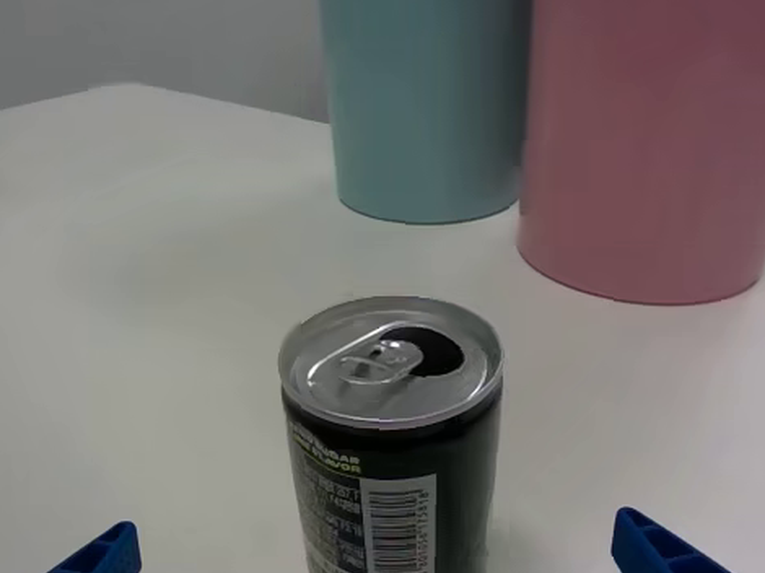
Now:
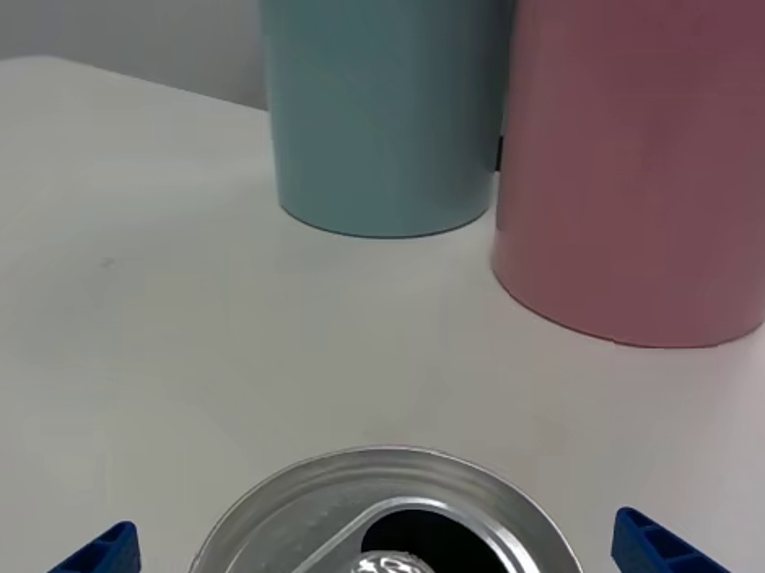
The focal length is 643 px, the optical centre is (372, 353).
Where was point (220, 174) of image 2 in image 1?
[288, 177]
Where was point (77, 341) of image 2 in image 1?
[177, 302]
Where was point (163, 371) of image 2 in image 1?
[245, 322]
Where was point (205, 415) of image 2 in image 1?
[279, 352]
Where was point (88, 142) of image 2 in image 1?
[176, 154]
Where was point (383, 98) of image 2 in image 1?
[423, 105]
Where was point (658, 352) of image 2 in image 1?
[653, 307]
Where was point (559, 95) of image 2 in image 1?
[560, 95]
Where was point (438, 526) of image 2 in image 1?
[425, 332]
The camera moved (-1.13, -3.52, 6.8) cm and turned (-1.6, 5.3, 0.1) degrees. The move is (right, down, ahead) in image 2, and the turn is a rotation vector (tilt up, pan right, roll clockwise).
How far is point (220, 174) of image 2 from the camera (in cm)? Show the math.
In image 1: (288, 177)
Lens distortion: small
With the camera's turn undone = (288, 177) rotated by (1.6, -5.3, -0.1) degrees = (225, 155)
Parallax in y = 155 - 174 = -19 px
Pixels from centre = 155 - 353 = -198 px
Depth = (focal length · move down - pixels from centre · move ahead) / parallax = (643 · (-3.52) - (-198) · 6.8) / (-19) = (-2263.36 - (-1346.4)) / (-19) = -916.96 / (-19) = 48.3 cm
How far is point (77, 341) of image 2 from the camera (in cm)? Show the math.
In image 1: (177, 302)
Lens distortion: small
With the camera's turn undone = (177, 302) rotated by (1.6, -5.3, -0.1) degrees = (109, 282)
Parallax in y = 282 - 341 = -59 px
Pixels from centre = 282 - 353 = -71 px
Depth = (focal length · move down - pixels from centre · move ahead) / parallax = (643 · (-3.52) - (-71) · 6.8) / (-59) = (-2263.36 - (-482.8)) / (-59) = -1780.56 / (-59) = 30.2 cm
